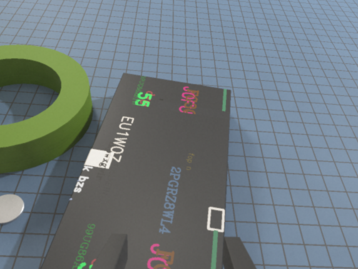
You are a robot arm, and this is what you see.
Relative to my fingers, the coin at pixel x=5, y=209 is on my left.
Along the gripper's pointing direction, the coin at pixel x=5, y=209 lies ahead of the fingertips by 7 cm.
